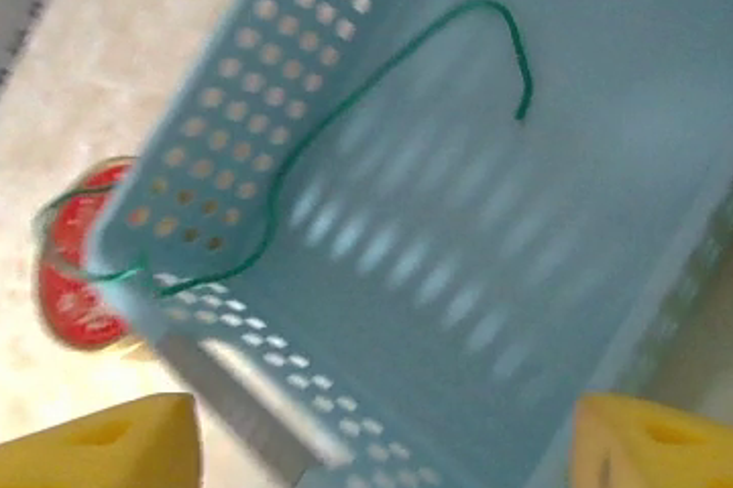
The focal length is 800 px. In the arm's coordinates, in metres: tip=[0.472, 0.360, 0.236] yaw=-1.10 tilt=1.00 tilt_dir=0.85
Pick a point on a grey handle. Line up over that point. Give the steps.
Grey handle: pixel (220, 389)
Where the gripper would land: (709, 485)
Offset right in the image ~ -0.140 m
Offset up in the image ~ 0.031 m
Image right, in the arm's axes = (cos(yaw), sin(yaw)) = (cos(-1.10), sin(-1.10)) = (0.454, -0.891)
Image up, in the arm's axes = (-sin(yaw), cos(yaw)) = (0.891, 0.454)
Move = offset right * image right + offset up * image up = -0.140 * (0.454, -0.891) + 0.031 * (0.891, 0.454) = (-0.036, 0.139) m
Target = tip + move = (0.472, 0.360) + (-0.036, 0.139) = (0.436, 0.499) m
Distance to move = sqrt((-0.036)**2 + 0.139**2) = 0.144 m
Lined up to begin with (within 0.02 m)? 0.144 >= 0.02, so no
